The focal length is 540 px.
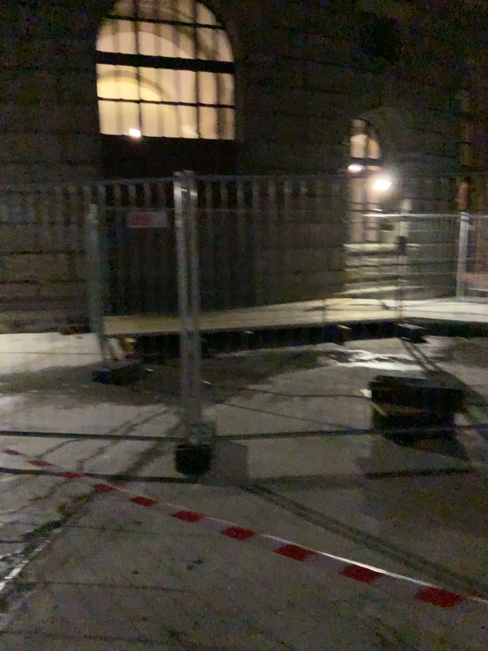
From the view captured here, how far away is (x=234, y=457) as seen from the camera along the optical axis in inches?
148

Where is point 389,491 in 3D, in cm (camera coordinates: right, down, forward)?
(85, 101, 317)

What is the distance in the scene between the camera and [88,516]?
2959mm

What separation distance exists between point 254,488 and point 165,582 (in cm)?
101

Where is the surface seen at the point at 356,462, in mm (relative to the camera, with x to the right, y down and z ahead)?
(746, 955, 3578)

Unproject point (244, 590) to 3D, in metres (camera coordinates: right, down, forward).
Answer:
(0.00, 1.14, 2.27)

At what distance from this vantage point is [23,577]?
2.41 meters

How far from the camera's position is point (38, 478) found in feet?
11.4

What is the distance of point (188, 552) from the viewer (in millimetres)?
2576

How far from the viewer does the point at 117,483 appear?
3354 millimetres

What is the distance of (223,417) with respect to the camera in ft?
14.9

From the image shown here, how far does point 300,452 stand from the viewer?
12.4 feet

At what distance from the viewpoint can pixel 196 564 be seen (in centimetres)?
247

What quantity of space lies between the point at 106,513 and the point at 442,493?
6.25ft
